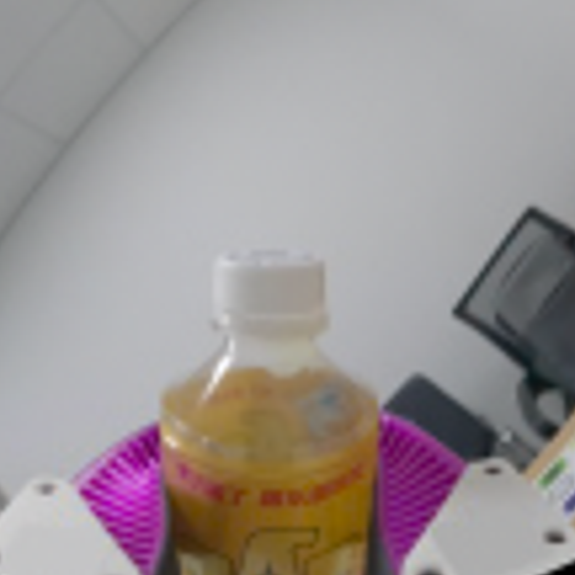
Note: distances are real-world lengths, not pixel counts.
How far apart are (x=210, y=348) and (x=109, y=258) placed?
1.969ft

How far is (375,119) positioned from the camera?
1.739 m

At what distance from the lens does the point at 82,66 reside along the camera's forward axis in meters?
1.712

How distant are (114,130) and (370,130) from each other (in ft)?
3.794

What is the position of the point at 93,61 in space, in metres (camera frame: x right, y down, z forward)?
(-0.856, -0.973, 1.738)

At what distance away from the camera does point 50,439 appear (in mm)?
1911

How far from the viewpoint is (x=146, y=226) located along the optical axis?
188.6 centimetres

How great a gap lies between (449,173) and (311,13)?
3.126 ft

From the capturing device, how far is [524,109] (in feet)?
5.329

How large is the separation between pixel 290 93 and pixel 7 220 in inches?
59.29

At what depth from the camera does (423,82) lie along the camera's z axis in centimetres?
171.2

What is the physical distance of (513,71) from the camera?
5.374 ft

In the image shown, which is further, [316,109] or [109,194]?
[109,194]

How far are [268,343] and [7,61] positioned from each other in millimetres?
1872

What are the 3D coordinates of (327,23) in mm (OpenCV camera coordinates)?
(186, -1146, 1804)

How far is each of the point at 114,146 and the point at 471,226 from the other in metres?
1.569

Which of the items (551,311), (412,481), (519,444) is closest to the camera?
(412,481)

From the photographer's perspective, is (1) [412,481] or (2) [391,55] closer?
(1) [412,481]

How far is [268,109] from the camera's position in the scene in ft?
5.983

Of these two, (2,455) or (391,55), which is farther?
(2,455)

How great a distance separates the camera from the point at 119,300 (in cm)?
188.3

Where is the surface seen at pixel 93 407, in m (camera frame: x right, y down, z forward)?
(-0.841, 0.549, 1.879)

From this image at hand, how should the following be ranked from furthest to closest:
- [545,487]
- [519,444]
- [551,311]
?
1. [519,444]
2. [551,311]
3. [545,487]
